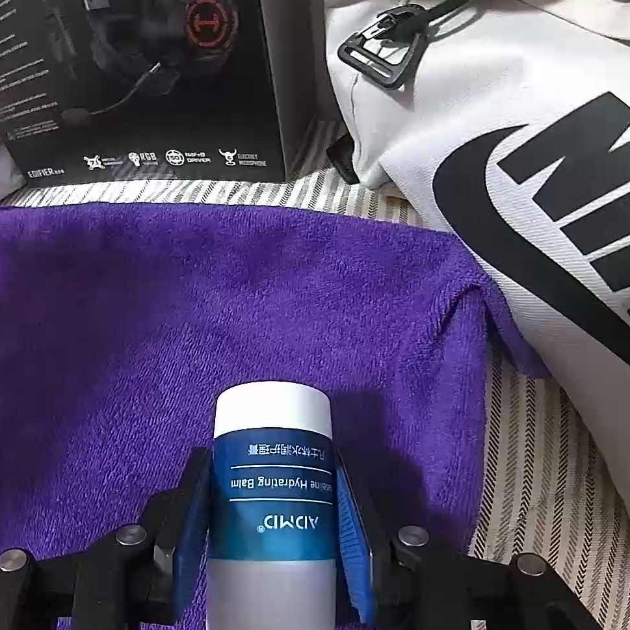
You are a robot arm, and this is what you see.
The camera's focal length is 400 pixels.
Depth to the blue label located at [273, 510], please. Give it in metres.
0.093
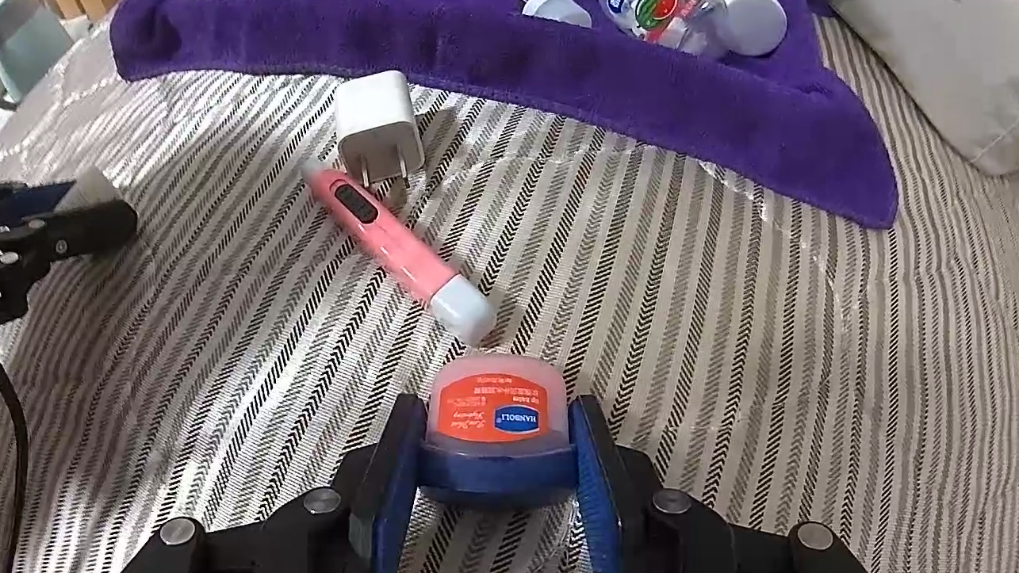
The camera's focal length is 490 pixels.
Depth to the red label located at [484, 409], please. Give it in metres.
0.106
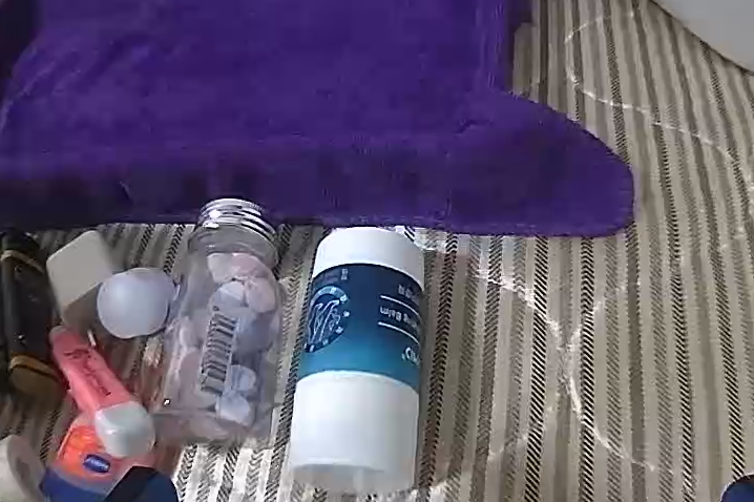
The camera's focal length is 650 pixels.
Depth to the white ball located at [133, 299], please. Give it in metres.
0.198
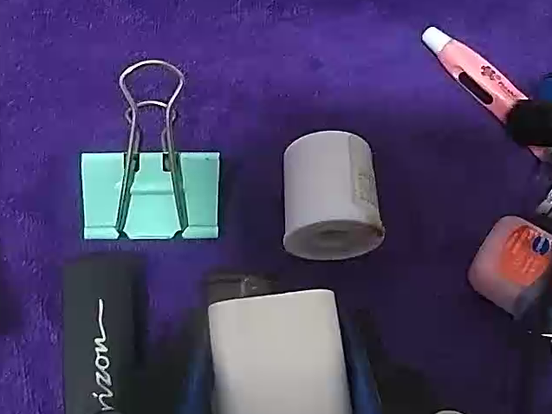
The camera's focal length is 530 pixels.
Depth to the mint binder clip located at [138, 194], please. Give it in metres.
0.153
